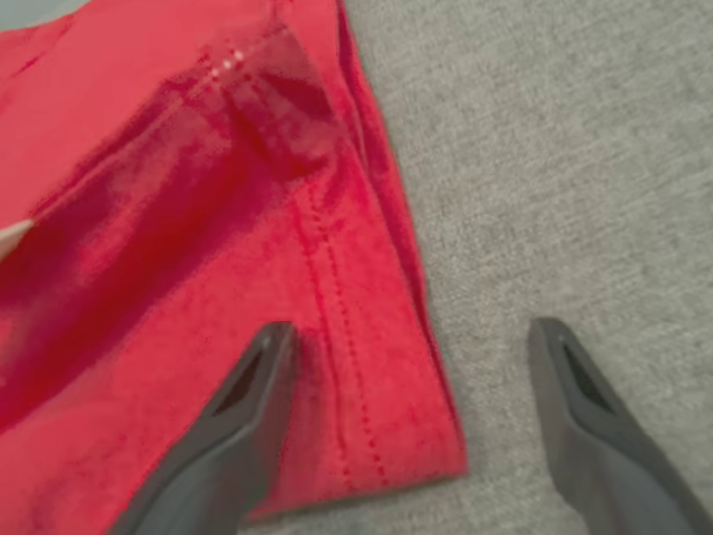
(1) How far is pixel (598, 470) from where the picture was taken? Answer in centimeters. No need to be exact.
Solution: Close to 7 cm.
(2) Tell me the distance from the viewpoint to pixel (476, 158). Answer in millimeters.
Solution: The depth is 119 mm.
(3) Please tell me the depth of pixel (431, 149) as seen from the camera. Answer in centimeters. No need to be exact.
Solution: About 13 cm from the camera.
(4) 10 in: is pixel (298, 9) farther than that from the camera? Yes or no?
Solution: no
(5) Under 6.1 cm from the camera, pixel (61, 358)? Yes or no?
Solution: no
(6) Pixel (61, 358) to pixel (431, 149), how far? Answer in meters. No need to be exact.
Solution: 0.10 m or so.
